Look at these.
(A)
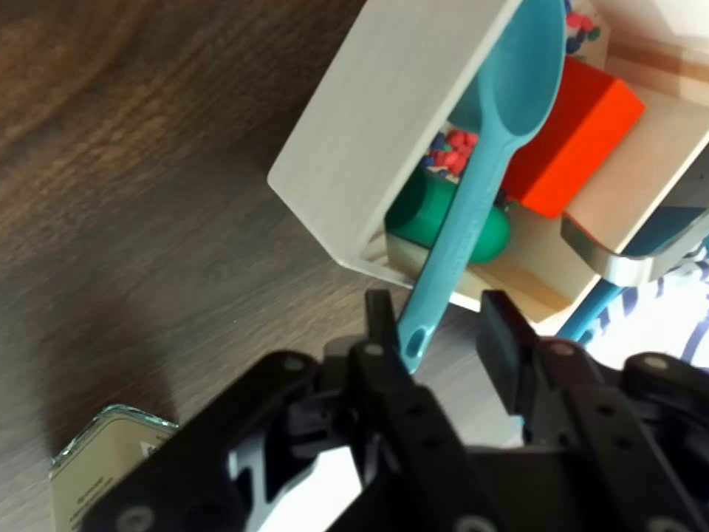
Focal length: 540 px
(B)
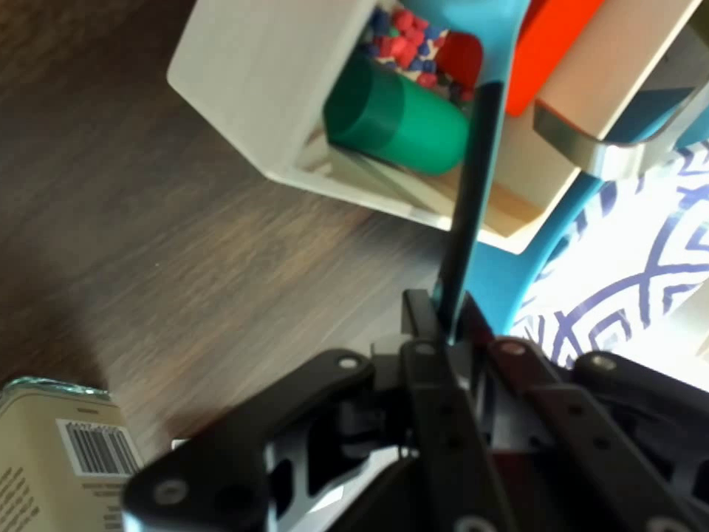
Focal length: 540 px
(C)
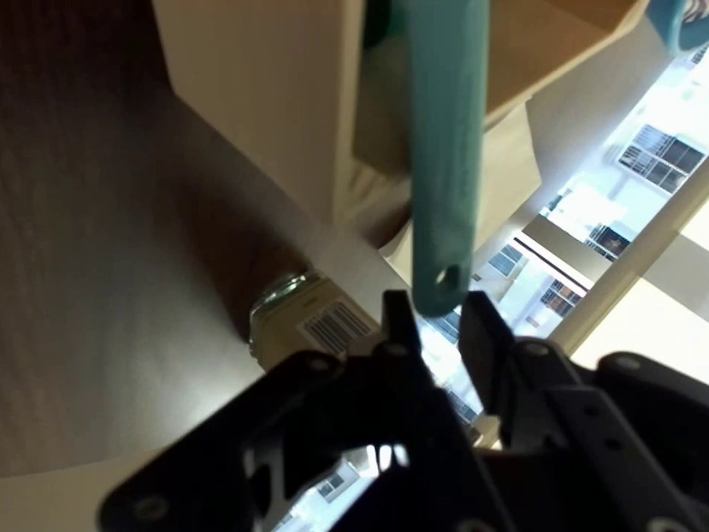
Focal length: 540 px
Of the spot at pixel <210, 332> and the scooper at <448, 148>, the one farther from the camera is the spot at pixel <210, 332>.
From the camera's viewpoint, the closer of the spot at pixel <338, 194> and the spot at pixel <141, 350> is the spot at pixel <338, 194>.
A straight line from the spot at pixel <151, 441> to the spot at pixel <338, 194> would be 8.2 inches long.
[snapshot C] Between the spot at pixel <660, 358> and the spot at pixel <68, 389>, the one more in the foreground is the spot at pixel <68, 389>.
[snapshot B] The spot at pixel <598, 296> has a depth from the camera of 13.0 inches.
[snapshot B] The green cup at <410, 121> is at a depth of 7.3 inches.
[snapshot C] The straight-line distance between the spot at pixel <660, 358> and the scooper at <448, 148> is 30.2 inches.
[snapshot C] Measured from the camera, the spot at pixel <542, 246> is 36.2 inches away.
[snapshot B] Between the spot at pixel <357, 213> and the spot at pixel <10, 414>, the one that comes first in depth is the spot at pixel <10, 414>.
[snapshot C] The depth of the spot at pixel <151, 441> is 10.3 inches.
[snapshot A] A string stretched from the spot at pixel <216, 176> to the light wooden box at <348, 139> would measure 2.0 inches.
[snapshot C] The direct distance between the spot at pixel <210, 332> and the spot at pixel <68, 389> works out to 2.4 inches.
